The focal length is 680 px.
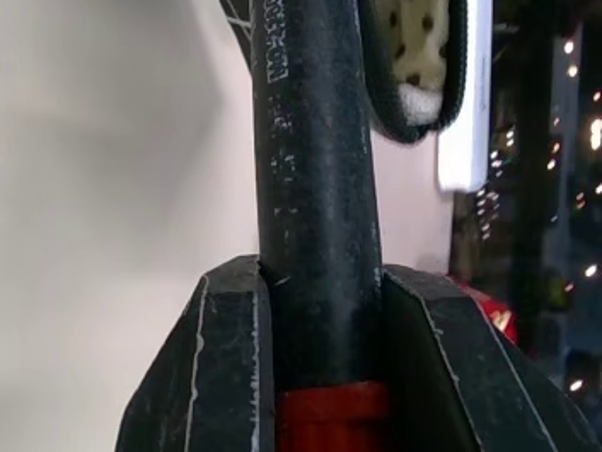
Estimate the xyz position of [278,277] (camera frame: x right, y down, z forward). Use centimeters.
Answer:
(-0.3, 0.7, 9.0)

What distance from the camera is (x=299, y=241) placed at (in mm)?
90

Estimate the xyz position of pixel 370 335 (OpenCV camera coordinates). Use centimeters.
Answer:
(0.9, 1.4, 8.6)

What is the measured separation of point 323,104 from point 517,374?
1.87 inches

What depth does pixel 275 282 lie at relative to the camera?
0.295 ft

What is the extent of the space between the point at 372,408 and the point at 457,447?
0.76 inches

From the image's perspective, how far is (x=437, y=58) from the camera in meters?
0.175

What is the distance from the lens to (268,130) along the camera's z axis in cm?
9.9

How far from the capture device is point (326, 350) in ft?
0.274

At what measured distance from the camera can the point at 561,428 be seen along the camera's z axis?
2.48 inches

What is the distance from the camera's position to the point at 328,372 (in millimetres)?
82

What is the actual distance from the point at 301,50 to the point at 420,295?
0.043m

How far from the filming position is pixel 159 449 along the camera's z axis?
60 mm

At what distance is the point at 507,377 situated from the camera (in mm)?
67

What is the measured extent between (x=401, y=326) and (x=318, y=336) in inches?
0.41

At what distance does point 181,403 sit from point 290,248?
0.103 ft

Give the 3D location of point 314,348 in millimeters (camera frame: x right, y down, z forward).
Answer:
(2, 15, 84)

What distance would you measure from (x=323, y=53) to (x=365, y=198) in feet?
0.077
